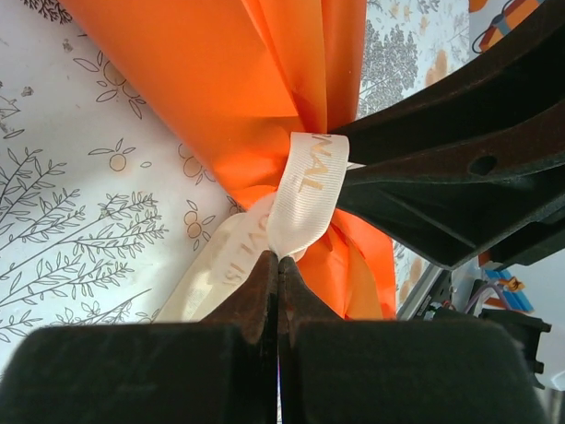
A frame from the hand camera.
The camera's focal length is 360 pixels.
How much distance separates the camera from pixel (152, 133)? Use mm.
184
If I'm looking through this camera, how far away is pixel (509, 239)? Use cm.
16.3
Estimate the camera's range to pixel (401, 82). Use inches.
15.3
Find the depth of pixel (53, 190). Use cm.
15.3
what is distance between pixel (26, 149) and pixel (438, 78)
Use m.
0.466
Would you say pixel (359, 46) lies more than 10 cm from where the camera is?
Yes
